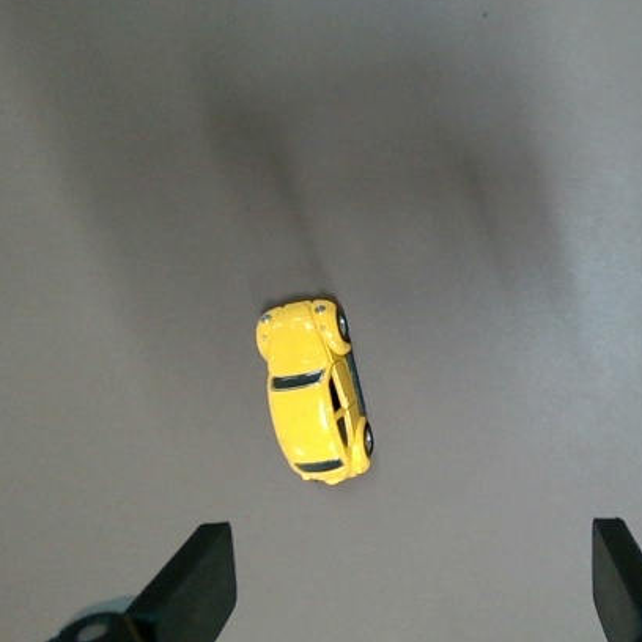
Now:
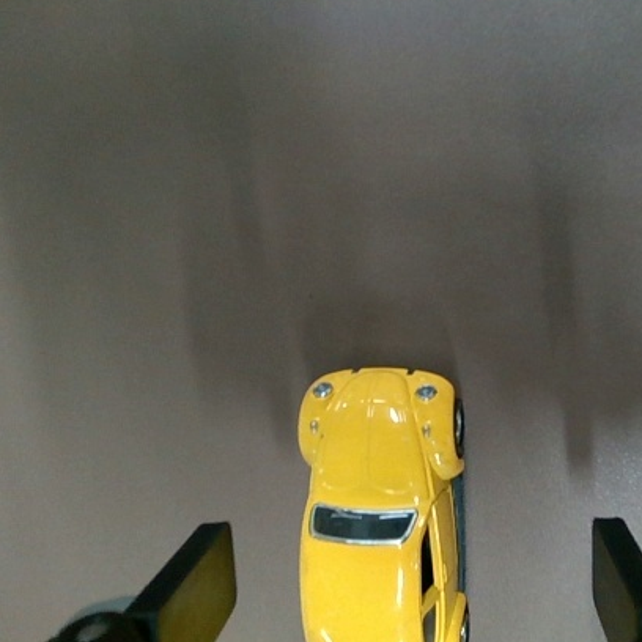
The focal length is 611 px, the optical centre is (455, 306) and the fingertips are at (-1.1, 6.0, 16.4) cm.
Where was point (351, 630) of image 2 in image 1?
[300, 431]
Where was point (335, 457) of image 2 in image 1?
[278, 351]
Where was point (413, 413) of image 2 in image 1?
[315, 321]
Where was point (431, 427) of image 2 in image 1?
[325, 327]
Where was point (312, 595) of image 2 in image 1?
[278, 419]
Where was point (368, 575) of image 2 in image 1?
[303, 403]
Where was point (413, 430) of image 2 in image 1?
[316, 330]
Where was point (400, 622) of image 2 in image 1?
[324, 423]
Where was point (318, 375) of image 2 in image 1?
[262, 311]
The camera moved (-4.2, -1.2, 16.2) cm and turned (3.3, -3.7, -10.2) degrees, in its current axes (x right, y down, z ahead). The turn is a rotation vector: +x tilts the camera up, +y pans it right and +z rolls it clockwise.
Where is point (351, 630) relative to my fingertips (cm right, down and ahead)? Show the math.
Same point in image 1: (300, 431)
Lens distortion: small
With the camera's turn undone = (300, 431) rotated by (-3.3, 3.7, 10.2) degrees = (317, 440)
Disparity in y = 440 - 630 = -190 px
Pixels from centre = 440 - 306 = 134 px
Depth = (focal length * move down - pixels from centre * move ahead) / disparity = (611 * (-1.2) - 134 * 16.2) / (-190) = (-733.2 - 2170.8) / (-190) = -2904 / (-190) = 15.3 cm
Right of the camera = (x - centre x) * depth / focal length = (351 - 455) * 15.3 / 611 = -2.6 cm
Down from the camera = (y - centre y) * depth / focal length = (630 - 306) * 15.3 / 611 = 8.1 cm
From the fingertips = (right, down, depth) - fingertips = (-2.6, 8.1, 15.3) - (-1.1, 6.0, 16.4) = (-1.5, 2.1, -1.1) cm
Between the fingers? no
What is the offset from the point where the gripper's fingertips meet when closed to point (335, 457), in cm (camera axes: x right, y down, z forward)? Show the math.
Same point in image 1: (278, 351)
Lens distortion: small
With the camera's turn undone = (278, 351) rotated by (-3.3, 3.7, 10.2) degrees = (311, 357)
Disparity in y = 357 - 457 = -100 px
Pixels from centre = 357 - 306 = 51 px
Depth = (focal length * move down - pixels from centre * move ahead) / disparity = (611 * (-1.2) - 51 * 16.2) / (-100) = (-733.2 - 826.2) / (-100) = -1559.4 / (-100) = 15.6 cm
Right of the camera = (x - centre x) * depth / focal length = (335 - 455) * 15.6 / 611 = -3.1 cm
Down from the camera = (y - centre y) * depth / focal length = (457 - 306) * 15.6 / 611 = 3.9 cm
From the fingertips = (right, down, depth) - fingertips = (-3.1, 3.9, 15.6) - (-1.1, 6.0, 16.4) = (-2.0, -2.1, -0.8) cm
Between the fingers? no
